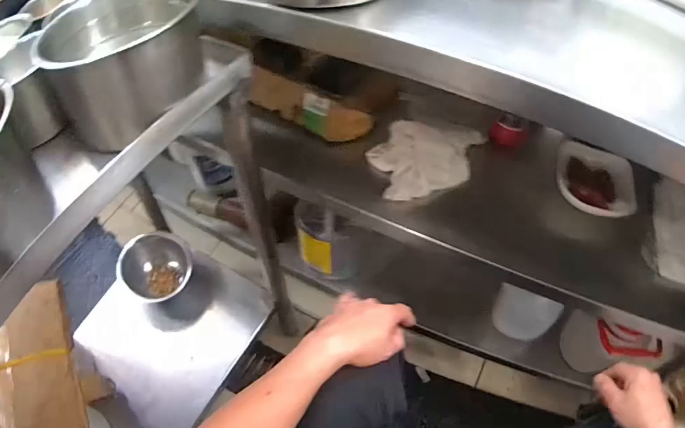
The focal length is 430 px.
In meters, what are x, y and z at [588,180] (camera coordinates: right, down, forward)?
(0.419, -0.050, 0.636)

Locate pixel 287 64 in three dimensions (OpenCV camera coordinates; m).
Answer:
(-0.105, -0.270, 0.737)

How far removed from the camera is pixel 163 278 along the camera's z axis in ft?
2.88

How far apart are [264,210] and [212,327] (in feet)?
1.20

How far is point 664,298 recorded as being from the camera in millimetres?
516

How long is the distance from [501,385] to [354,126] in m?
0.73

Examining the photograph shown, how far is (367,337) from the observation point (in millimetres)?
461

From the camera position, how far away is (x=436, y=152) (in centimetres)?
68.8

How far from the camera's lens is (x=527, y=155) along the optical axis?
68.9cm

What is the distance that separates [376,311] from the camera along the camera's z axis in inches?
19.34

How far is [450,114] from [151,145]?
55.5 cm

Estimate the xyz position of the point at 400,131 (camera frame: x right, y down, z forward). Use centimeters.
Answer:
(10.0, -14.2, 71.4)

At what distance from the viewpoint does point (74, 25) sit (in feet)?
1.08

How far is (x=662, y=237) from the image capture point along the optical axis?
0.56 metres

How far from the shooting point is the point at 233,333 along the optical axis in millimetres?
839

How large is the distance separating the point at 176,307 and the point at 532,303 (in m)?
0.73
